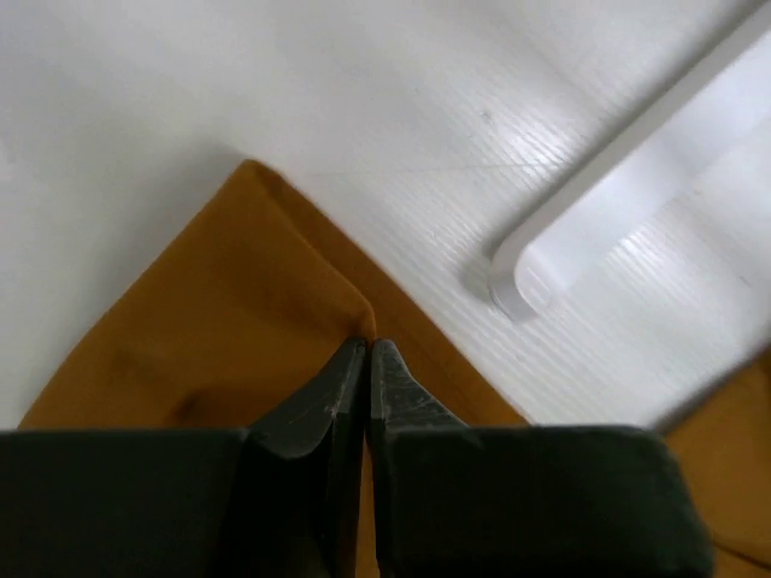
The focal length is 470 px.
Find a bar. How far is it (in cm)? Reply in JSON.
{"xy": [578, 229], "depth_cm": 19.2}
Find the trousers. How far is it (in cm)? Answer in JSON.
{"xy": [205, 313], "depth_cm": 19.9}
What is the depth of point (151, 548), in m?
0.029
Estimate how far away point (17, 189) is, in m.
0.198
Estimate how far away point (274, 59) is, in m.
0.187
